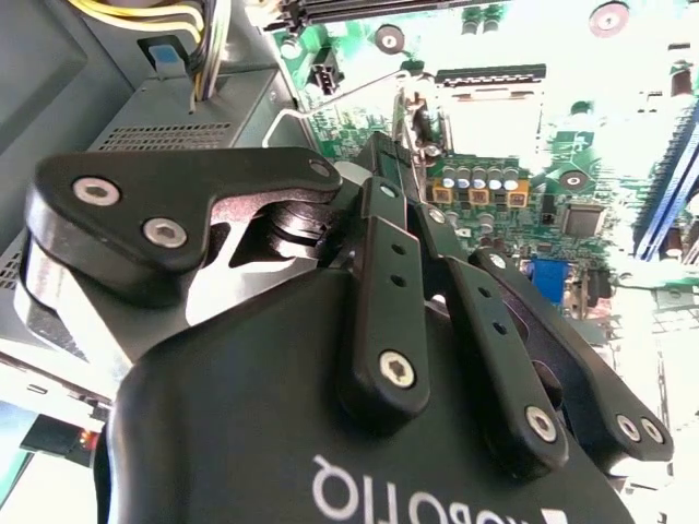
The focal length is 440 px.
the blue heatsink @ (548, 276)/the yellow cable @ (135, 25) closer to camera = the yellow cable
